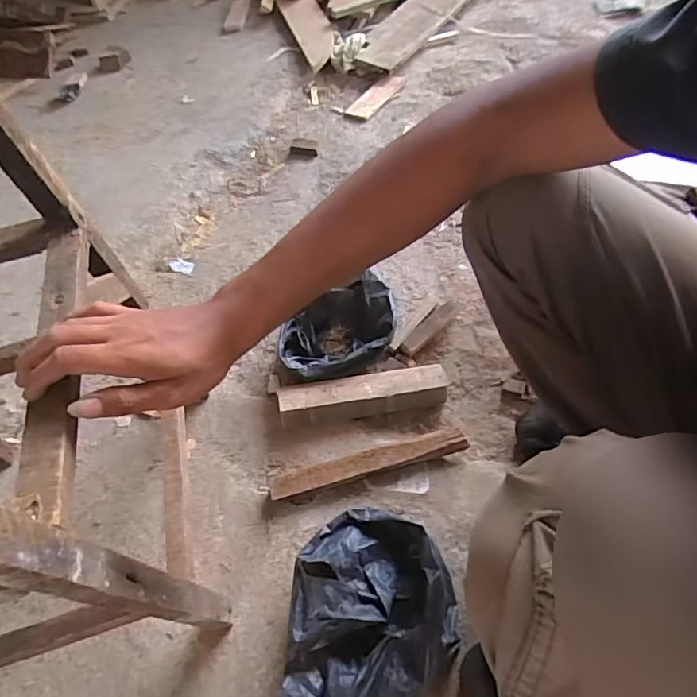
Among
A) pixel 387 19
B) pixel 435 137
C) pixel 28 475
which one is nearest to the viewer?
pixel 28 475

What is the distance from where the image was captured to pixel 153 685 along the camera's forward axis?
0.591m

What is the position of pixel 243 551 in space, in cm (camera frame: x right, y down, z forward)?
(-13.2, 25.3, 66.1)

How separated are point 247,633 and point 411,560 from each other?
205mm

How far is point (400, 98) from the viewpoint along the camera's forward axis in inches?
46.32

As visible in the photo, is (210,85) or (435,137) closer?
(435,137)

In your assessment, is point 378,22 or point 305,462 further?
point 378,22

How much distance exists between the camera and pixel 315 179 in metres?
1.060

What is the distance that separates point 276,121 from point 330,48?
0.929 ft

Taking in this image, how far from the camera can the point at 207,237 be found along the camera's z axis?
98.8 centimetres

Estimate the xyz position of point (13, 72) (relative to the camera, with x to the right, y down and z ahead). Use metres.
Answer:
(-0.899, -0.740, 1.327)

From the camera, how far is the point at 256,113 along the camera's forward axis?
1.144 meters

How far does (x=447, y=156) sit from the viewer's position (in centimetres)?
37.1

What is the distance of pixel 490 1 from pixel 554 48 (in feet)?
0.980

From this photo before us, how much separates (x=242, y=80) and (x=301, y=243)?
41.14 inches

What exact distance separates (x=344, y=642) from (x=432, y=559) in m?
0.125

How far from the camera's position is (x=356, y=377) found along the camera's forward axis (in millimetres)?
741

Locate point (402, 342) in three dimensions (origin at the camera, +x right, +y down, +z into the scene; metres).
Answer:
(0.082, -0.011, 0.793)

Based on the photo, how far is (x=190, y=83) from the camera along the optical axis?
4.095 feet

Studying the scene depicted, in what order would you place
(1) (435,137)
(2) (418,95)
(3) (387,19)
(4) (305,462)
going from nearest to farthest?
(1) (435,137)
(4) (305,462)
(2) (418,95)
(3) (387,19)

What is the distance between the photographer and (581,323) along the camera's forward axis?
423mm

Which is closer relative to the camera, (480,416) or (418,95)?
(480,416)

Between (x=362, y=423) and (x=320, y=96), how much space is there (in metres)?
0.862
